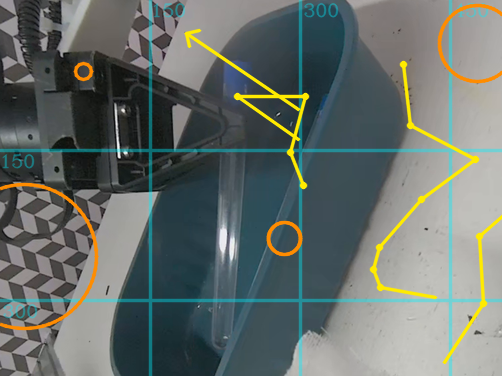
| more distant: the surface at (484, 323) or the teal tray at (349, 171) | teal tray at (349, 171) |
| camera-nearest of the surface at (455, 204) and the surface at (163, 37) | surface at (455, 204) |
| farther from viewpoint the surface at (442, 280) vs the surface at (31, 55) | surface at (31, 55) |
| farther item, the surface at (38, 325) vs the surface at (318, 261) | surface at (38, 325) |
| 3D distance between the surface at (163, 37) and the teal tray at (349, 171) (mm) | 564 |
